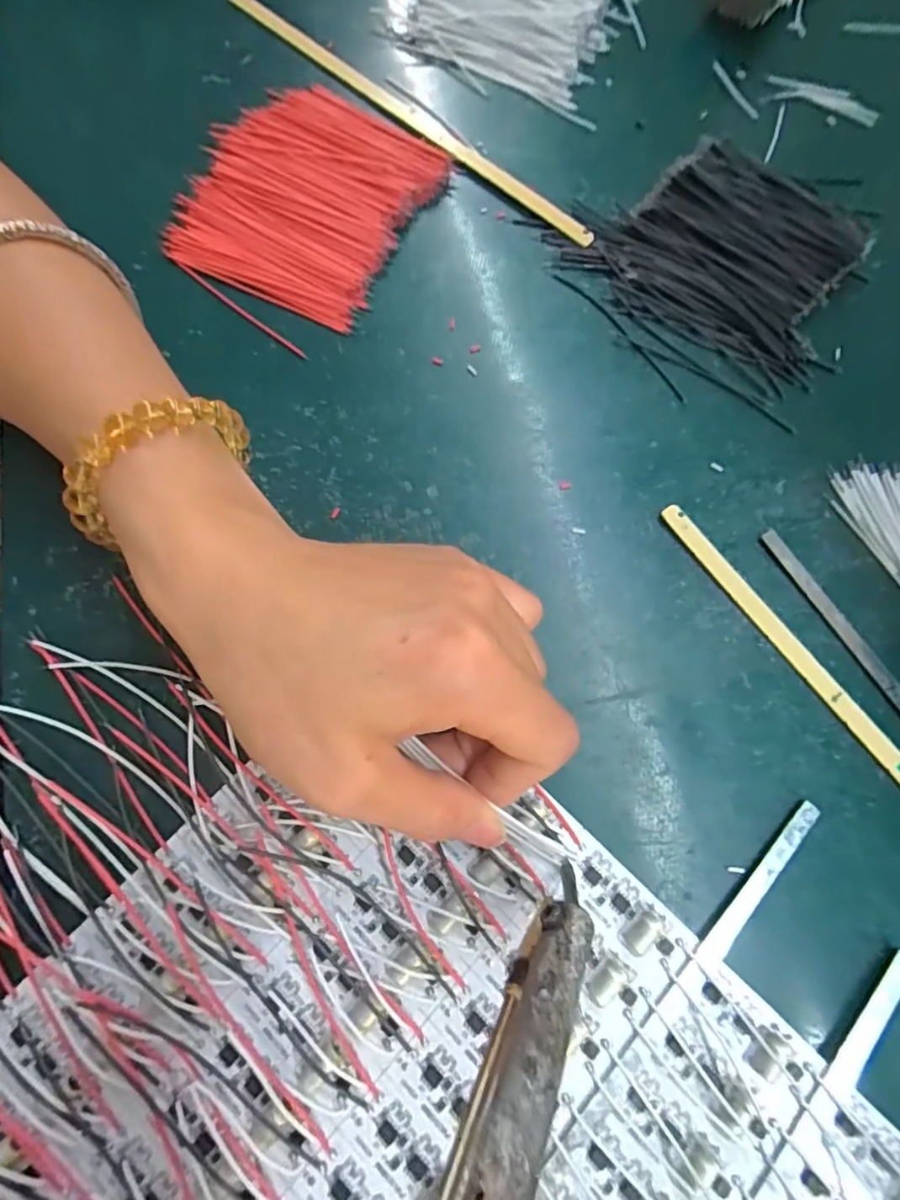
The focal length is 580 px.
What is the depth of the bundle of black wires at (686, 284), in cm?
23.7
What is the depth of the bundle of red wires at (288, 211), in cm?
24.9
